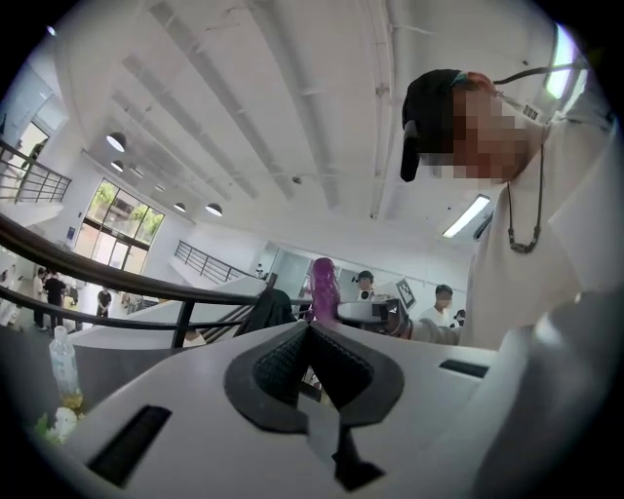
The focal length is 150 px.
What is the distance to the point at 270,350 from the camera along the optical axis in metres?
0.067

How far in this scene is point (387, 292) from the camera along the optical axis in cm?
28.8

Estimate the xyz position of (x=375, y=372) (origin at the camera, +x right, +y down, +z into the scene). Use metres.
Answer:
(0.028, 0.052, 0.048)

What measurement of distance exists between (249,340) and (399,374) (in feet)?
0.257

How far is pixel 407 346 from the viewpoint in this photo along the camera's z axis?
62 mm

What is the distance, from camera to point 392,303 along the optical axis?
0.243m

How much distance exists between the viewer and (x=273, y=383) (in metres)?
0.064

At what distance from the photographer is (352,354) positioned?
66 mm

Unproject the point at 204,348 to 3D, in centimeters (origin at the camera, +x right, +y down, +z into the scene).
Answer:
(-5.6, 5.3, 6.0)

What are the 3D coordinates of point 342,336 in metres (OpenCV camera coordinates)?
(0.021, 0.055, 0.084)

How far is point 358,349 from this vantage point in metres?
0.068

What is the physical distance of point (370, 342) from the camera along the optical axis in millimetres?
73

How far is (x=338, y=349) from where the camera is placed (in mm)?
76
